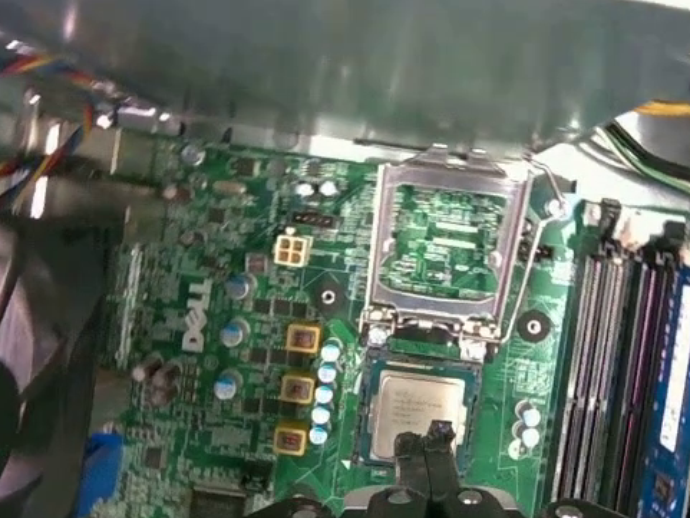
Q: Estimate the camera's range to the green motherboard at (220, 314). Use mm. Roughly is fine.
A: 211 millimetres
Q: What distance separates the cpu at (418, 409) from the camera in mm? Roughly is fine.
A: 200 millimetres
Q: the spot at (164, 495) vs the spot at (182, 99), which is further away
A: the spot at (164, 495)
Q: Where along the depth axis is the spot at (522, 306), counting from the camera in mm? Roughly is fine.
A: 203 millimetres
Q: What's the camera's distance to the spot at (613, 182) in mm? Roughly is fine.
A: 204 millimetres
